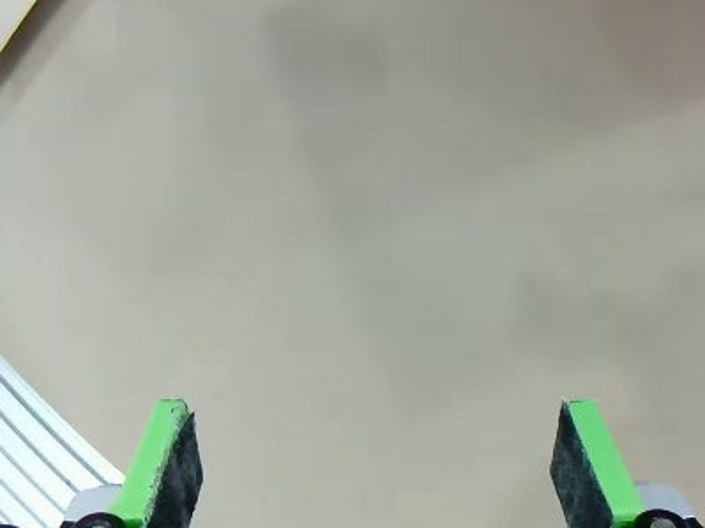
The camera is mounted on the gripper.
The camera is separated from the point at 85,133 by 43.6 centimetres.
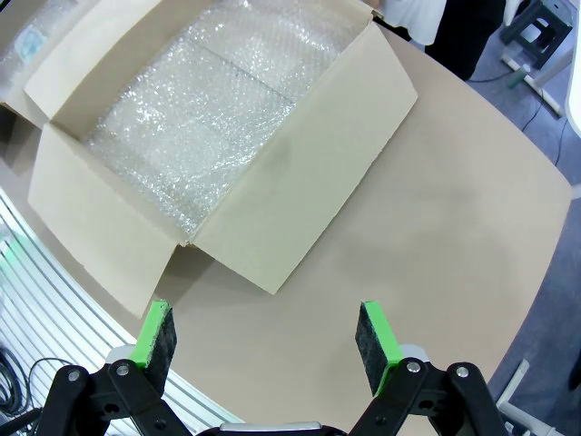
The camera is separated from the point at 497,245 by 40.7 centimetres.
